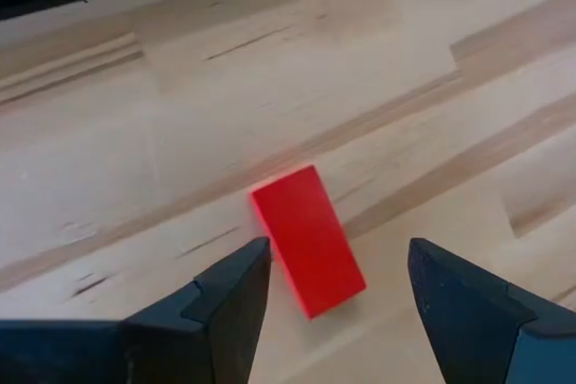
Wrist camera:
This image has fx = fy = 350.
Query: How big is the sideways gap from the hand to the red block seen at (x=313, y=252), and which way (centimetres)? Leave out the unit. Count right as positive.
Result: -1.1
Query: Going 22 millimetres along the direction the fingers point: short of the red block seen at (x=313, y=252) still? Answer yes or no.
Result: yes
